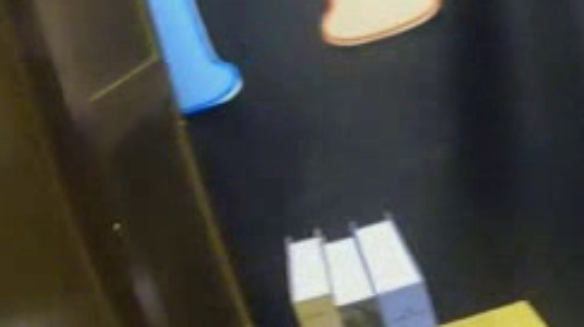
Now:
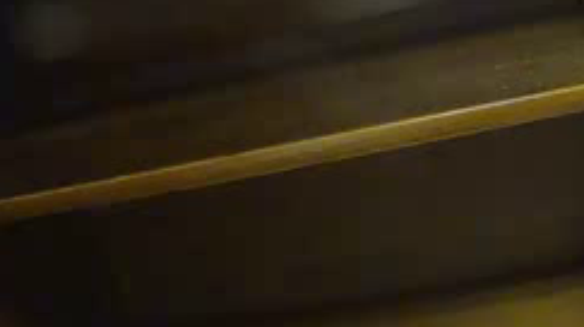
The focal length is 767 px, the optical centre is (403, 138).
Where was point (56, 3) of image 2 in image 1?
out of view
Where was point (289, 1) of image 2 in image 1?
out of view
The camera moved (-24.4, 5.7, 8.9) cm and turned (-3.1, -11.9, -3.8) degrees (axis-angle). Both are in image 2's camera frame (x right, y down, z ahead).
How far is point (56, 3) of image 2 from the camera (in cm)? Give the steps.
In image 1: out of view, so can't triangulate
Depth ≈ 65.6 cm
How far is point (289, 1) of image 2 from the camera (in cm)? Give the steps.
In image 1: out of view, so can't triangulate
Depth ≈ 65.4 cm
